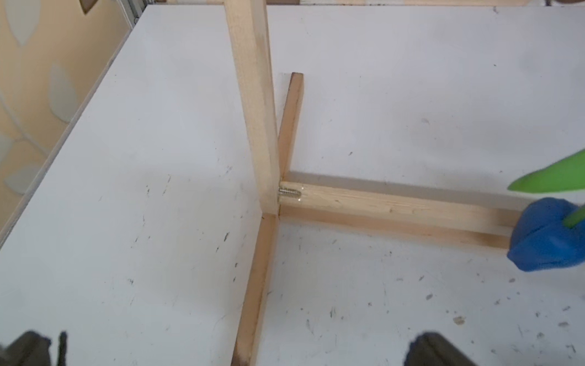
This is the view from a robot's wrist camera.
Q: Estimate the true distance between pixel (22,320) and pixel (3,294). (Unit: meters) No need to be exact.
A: My estimate is 0.03 meters.
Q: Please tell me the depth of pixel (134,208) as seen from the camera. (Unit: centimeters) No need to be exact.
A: That's 32 centimeters.
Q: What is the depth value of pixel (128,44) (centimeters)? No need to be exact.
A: That's 44 centimeters.
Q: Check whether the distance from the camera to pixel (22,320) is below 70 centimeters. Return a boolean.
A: True
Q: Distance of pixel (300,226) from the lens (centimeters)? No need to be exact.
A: The camera is 31 centimeters from pixel (300,226).
